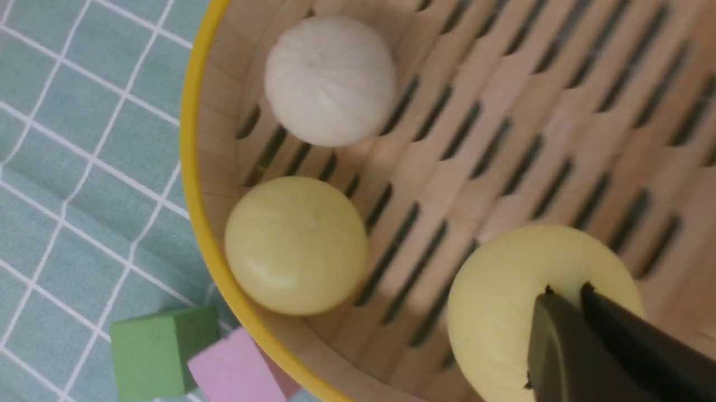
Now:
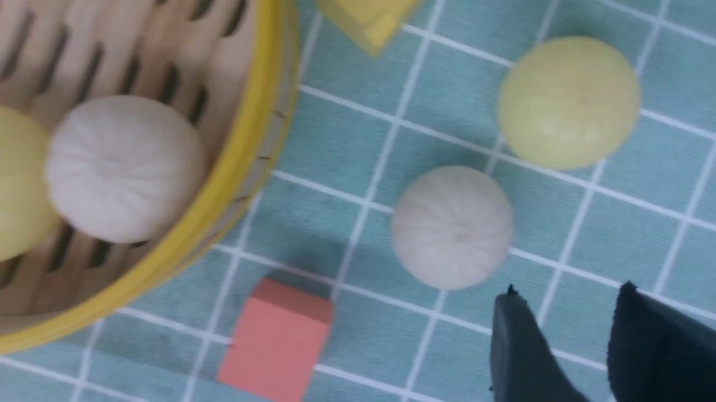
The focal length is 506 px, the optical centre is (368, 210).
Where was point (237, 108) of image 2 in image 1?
[713, 240]
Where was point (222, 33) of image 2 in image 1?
[707, 162]
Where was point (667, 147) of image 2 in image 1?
out of view
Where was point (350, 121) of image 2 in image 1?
out of view
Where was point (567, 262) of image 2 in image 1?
out of view
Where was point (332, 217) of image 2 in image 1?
out of view
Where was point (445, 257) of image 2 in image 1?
out of view
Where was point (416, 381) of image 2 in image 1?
out of view
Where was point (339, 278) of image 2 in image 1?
out of view
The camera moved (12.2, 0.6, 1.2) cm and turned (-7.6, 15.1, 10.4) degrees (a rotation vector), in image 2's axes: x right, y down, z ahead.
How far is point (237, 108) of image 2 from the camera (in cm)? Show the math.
In image 1: (713, 240)
Lens distortion: small
Without the rotation = (713, 240) rotated by (7.6, -15.1, -10.4) degrees = (540, 129)
Parallax in x = 540 - 237 = 303 px
Pixels from centre = 540 - 368 = 172 px
Depth = (focal length * move right - pixels from centre * move ahead) / parallax = (506 * 12.2 - 172 * 1.2) / 303 = (6173.2 - 206.4) / 303 = 5966.8 / 303 = 19.7 cm
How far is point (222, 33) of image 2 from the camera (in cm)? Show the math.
In image 1: (707, 162)
Lens distortion: small
Without the rotation = (707, 162) rotated by (7.6, -15.1, -10.4) degrees = (528, 59)
Parallax in x = 528 - 222 = 306 px
Pixels from centre = 528 - 368 = 160 px
Depth = (focal length * move right - pixels from centre * move ahead) / parallax = (506 * 12.2 - 160 * 1.2) / 306 = (6173.2 - 192) / 306 = 5981.2 / 306 = 19.5 cm
